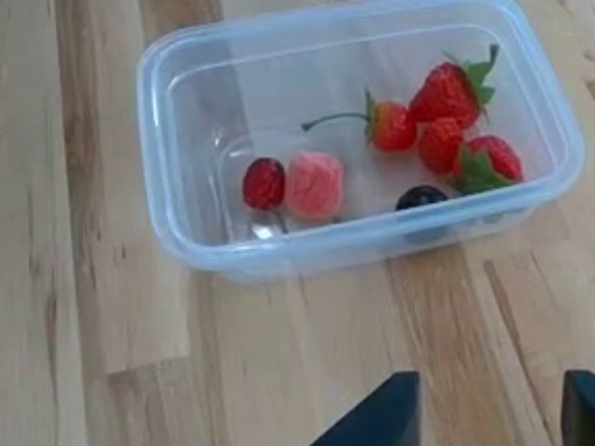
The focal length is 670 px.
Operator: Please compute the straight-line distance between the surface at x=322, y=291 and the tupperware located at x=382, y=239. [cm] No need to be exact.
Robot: approx. 5 cm
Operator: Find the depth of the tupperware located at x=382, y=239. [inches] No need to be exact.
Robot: approx. 10 in
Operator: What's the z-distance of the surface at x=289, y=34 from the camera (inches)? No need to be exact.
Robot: approx. 13 in
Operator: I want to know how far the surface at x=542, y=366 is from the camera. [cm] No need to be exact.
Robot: approx. 27 cm
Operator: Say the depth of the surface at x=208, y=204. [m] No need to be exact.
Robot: approx. 0.33 m
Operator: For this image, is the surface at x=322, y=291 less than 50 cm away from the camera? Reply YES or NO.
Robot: YES
